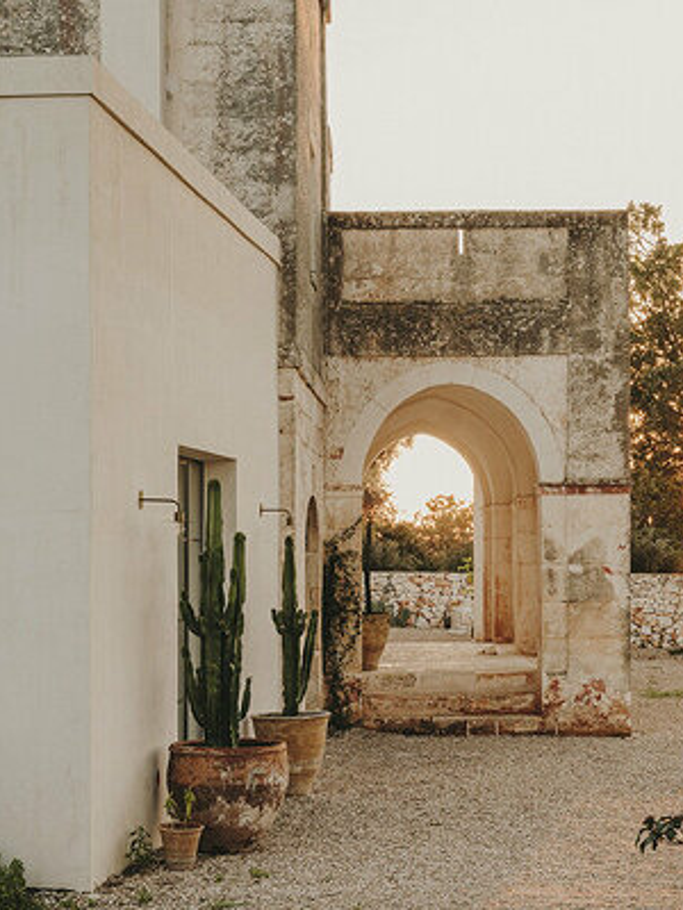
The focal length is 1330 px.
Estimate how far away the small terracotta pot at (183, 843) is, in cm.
695.3
